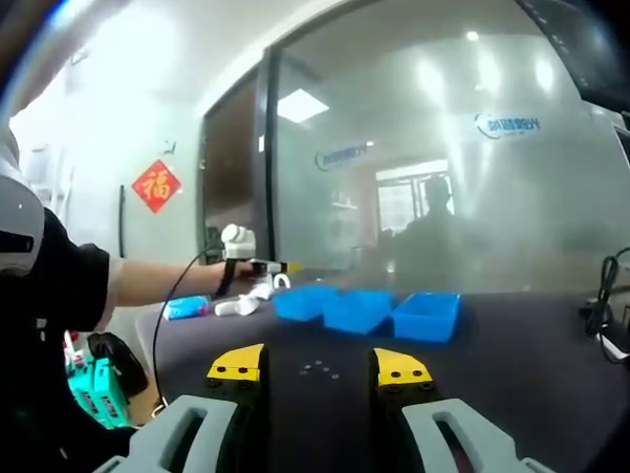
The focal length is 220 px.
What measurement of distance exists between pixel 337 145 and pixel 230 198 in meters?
0.94

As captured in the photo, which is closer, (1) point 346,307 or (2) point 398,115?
(1) point 346,307

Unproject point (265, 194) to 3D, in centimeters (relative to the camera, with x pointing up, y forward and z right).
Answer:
(20.4, 105.0, -23.9)

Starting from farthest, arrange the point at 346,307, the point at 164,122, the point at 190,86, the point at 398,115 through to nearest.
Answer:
the point at 190,86 > the point at 164,122 > the point at 398,115 > the point at 346,307

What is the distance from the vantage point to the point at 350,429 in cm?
16.1

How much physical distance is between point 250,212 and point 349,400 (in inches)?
49.36

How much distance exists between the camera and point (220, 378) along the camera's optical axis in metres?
0.07

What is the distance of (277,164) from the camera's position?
106.3 cm

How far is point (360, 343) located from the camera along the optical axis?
0.37 meters

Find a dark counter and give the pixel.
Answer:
[522, 353]

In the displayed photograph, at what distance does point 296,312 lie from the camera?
534 millimetres

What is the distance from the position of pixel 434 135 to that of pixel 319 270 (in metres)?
0.68

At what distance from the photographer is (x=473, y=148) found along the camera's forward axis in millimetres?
523

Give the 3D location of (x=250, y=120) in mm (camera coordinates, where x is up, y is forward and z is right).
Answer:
(783, 1306, -441)

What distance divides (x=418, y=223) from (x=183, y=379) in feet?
2.38

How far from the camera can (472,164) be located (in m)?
0.53

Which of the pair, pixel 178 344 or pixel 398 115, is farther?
pixel 398 115

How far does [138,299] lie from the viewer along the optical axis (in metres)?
0.29

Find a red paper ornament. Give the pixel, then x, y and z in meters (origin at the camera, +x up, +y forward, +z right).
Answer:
(156, 185), at (0.424, 1.425, -1.274)
